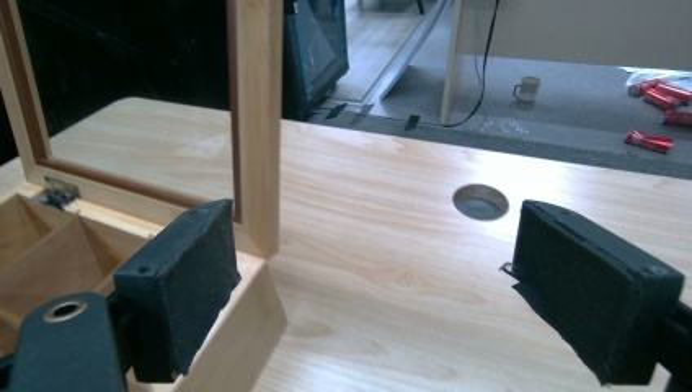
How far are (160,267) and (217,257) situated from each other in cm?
2.0

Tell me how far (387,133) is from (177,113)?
47.36 inches

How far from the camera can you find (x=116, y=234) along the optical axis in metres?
0.23

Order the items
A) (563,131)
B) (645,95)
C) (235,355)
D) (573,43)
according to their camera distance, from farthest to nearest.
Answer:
(645,95)
(563,131)
(573,43)
(235,355)

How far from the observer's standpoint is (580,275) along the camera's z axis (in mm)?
73

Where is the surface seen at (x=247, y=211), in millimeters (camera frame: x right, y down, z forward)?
(-56, 9, 201)

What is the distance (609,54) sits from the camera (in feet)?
3.99

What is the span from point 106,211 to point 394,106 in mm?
1668

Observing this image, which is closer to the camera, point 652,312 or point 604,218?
point 652,312

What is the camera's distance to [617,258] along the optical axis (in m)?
0.07

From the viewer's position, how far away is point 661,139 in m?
1.42

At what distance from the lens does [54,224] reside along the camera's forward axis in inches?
10.56

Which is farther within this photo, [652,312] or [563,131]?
[563,131]

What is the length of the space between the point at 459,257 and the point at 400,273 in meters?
0.05

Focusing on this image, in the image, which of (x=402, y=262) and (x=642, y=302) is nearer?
(x=642, y=302)

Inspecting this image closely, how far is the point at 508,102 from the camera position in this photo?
174.3 cm

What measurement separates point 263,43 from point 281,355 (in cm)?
19.2

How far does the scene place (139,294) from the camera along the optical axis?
0.06 meters

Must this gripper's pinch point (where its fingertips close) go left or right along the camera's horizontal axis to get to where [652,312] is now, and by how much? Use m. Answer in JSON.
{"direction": "right", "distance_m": 0.045}

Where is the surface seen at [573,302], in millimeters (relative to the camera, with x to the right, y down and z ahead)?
(49, 23, 75)

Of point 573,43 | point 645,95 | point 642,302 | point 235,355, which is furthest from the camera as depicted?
point 645,95

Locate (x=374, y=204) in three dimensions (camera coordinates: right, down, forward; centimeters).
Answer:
(2.8, 0.9, 33.7)

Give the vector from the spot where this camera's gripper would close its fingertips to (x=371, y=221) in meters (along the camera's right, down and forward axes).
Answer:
(0.015, 0.017, 0.209)

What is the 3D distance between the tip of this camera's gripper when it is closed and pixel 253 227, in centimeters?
11.0

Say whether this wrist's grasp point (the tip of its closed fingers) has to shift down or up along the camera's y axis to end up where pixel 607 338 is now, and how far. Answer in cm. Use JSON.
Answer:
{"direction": "down", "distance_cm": 2.1}

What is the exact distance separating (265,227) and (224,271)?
11.7cm

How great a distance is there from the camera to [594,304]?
0.229ft
